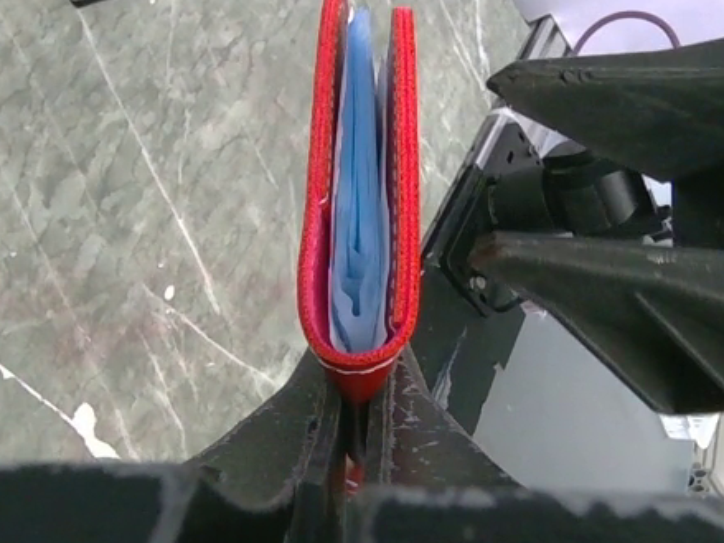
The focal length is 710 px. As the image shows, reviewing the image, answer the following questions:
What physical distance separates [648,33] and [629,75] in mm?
668

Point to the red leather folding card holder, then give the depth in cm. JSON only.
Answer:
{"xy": [365, 190], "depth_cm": 11.1}

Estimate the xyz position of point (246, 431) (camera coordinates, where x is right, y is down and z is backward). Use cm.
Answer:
(-1.5, 2.0, -9.2)

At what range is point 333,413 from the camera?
0.324 feet

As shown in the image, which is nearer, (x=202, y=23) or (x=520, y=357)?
(x=202, y=23)

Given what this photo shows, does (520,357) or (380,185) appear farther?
(520,357)

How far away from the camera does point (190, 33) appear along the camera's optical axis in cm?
43.5

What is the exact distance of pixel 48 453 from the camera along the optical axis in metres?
0.34

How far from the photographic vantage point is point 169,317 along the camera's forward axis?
0.39 m

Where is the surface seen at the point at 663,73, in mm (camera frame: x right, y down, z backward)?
(74, -48, -169)

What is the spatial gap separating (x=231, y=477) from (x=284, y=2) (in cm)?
47.2

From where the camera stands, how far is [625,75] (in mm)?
171

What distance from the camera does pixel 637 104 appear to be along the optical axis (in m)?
0.18

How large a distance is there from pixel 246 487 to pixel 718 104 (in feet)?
0.51

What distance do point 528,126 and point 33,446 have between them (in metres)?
0.53

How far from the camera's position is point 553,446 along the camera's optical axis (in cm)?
64.0

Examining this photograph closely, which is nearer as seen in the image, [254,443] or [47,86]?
[254,443]

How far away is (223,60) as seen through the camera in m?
0.45
